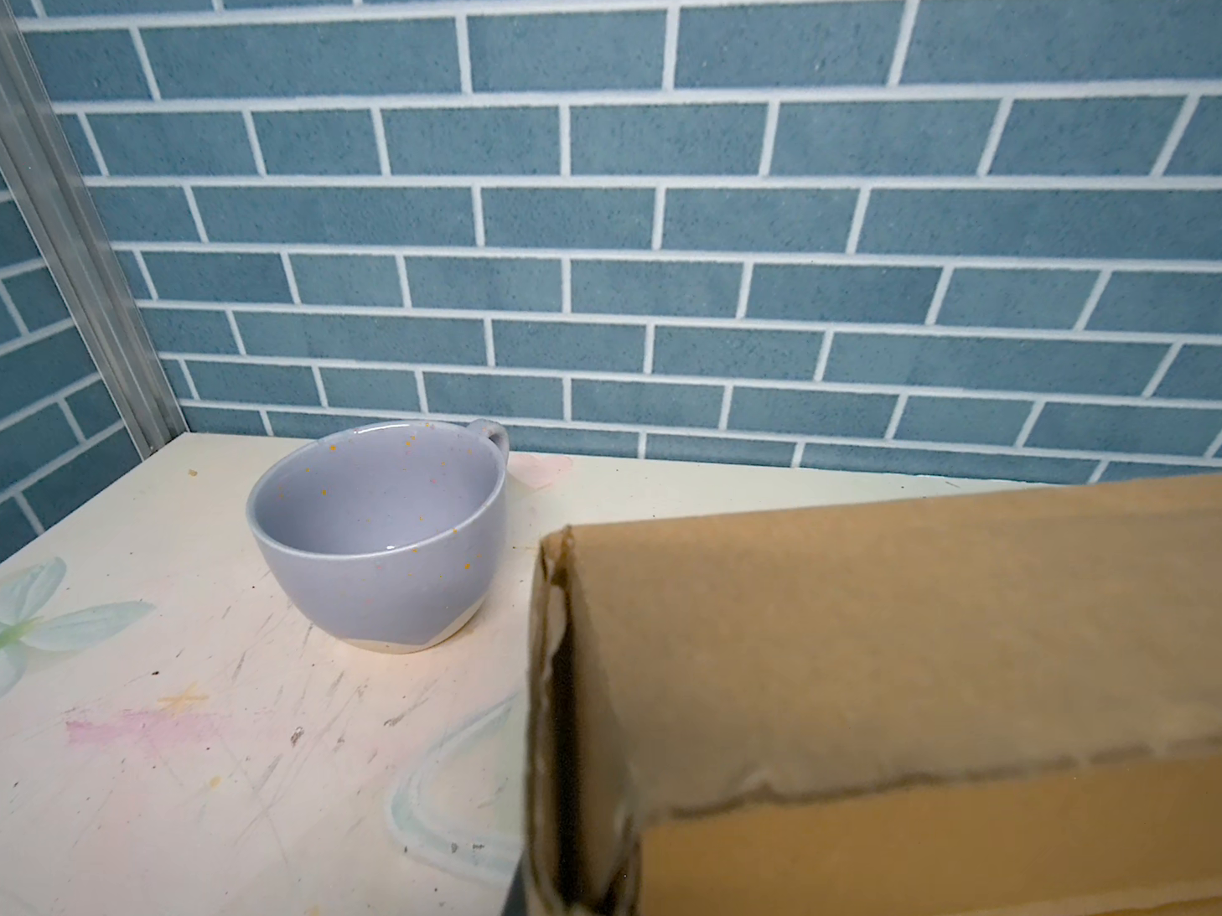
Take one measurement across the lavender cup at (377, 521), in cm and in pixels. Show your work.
Real span ~ 12.2 cm
Edges: (377, 424), (379, 651)
Span in pixels = sqrt((379 - 377)**2 + (651 - 424)**2) = 227 px
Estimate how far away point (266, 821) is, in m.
0.23
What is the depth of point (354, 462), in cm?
31.9
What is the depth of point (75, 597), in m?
0.33
